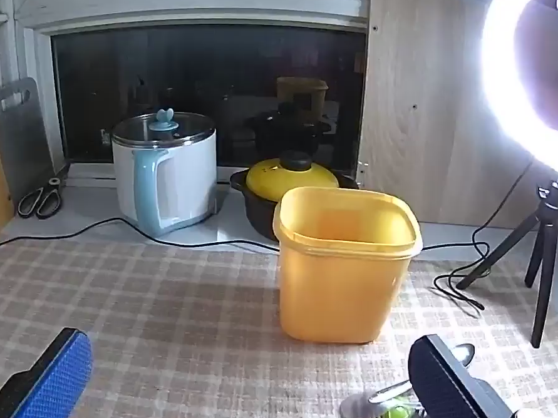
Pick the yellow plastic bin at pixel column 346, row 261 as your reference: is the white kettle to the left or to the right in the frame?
left
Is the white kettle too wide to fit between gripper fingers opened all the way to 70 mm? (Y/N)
Y
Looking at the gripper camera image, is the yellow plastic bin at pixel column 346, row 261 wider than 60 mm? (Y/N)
Y
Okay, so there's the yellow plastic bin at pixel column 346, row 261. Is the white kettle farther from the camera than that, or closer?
farther
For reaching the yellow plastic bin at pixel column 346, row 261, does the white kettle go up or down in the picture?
down
